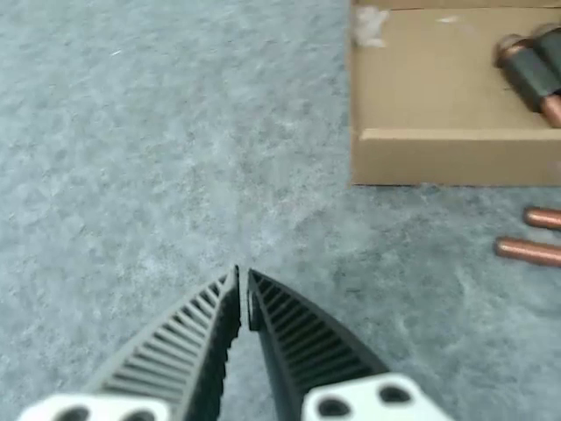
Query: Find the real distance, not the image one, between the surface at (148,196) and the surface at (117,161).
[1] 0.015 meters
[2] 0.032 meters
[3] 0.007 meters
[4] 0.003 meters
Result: 2
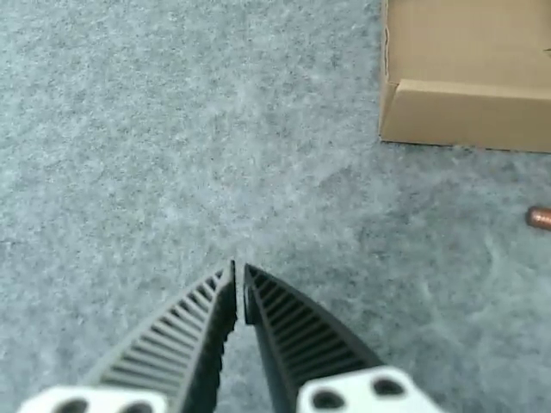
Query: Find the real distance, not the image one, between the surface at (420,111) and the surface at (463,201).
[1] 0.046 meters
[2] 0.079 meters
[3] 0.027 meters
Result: 1
